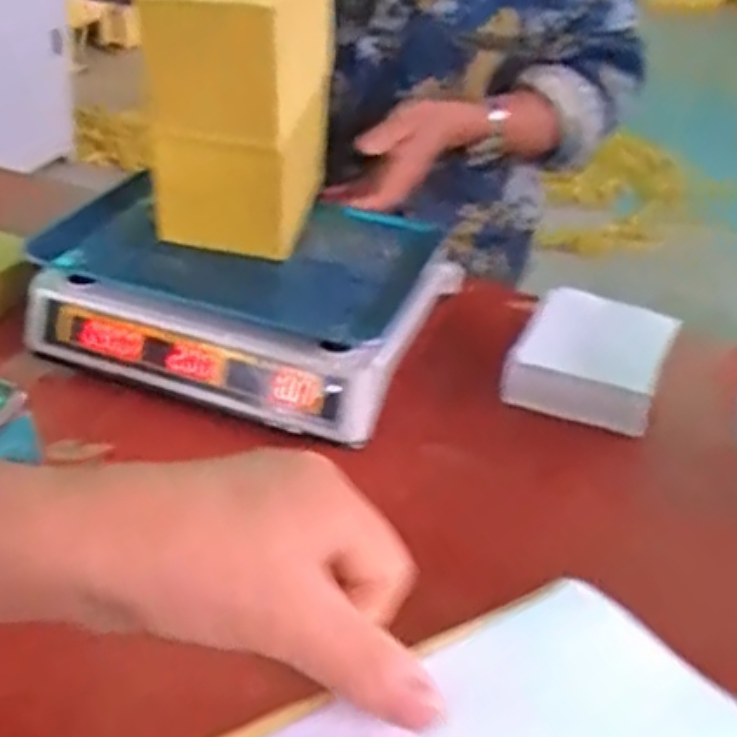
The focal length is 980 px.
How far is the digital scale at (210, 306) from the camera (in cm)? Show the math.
Edge pixels: (26, 243), (417, 337)
True size ≈ 36.7 cm
Size in pixels = sqrt((417 - 26)^2 + (337 - 243)^2) = 402 px
Distance from the camera = focal length * true size / size in pixels = 980 * 36.7 / 402 = 89.5 cm
